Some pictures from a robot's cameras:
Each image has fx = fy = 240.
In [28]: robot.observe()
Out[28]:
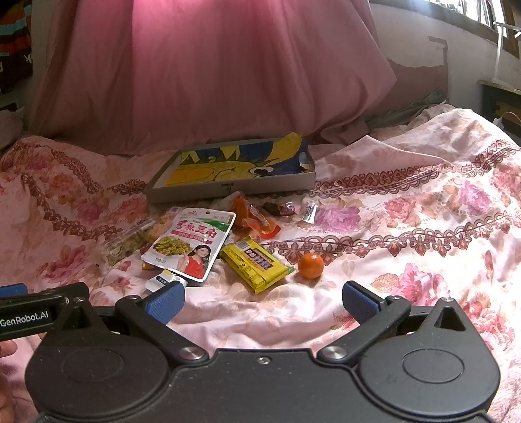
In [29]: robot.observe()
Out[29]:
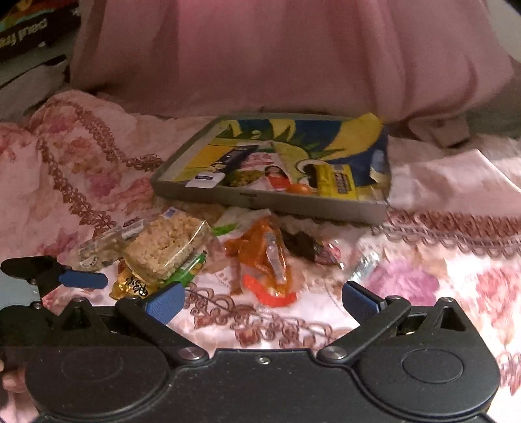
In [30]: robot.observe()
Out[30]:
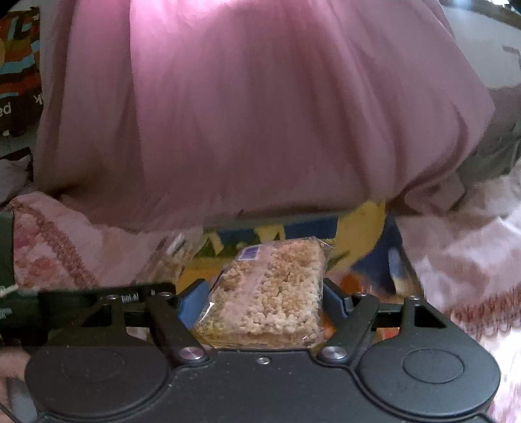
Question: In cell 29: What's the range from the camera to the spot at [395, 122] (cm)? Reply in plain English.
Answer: It's 44.1 cm away.

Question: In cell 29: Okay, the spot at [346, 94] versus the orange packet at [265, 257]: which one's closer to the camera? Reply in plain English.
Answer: The orange packet at [265, 257] sits closer.

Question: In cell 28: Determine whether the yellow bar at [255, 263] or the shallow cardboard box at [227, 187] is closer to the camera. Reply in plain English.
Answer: The yellow bar is the nearer one.

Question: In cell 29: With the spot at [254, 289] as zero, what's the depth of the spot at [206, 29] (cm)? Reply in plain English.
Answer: The spot at [206, 29] sits 28.1 cm further back.

